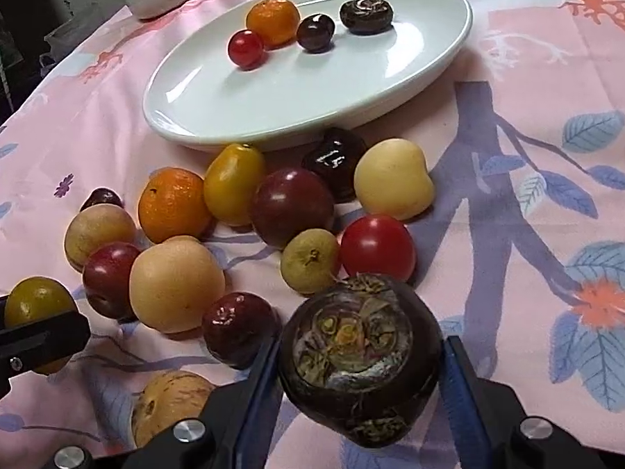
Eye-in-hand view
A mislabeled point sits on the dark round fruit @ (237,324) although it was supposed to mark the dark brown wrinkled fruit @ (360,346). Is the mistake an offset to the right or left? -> left
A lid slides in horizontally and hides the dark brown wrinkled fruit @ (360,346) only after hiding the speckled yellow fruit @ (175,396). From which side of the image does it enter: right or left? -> left
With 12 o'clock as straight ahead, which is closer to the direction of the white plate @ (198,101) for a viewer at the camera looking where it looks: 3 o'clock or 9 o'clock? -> 9 o'clock
